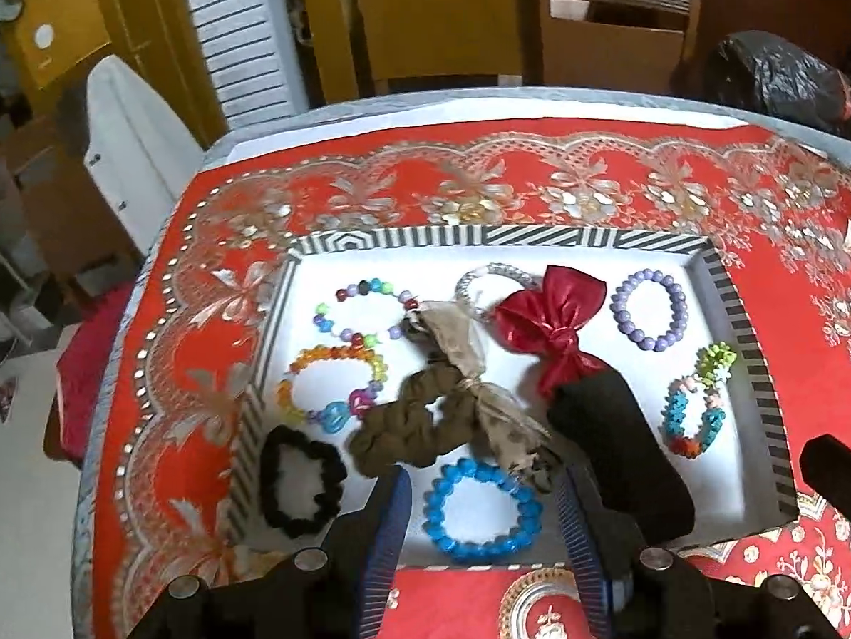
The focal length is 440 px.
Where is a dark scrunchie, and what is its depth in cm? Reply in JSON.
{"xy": [396, 433], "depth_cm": 24.6}
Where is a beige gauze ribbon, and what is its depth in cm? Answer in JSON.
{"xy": [514, 436], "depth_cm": 22.8}
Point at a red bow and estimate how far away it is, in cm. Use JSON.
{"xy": [542, 320], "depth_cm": 28.7}
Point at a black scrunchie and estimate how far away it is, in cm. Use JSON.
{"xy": [281, 436], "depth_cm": 25.4}
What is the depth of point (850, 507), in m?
0.10
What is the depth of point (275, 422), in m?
0.26
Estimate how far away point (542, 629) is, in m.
0.21
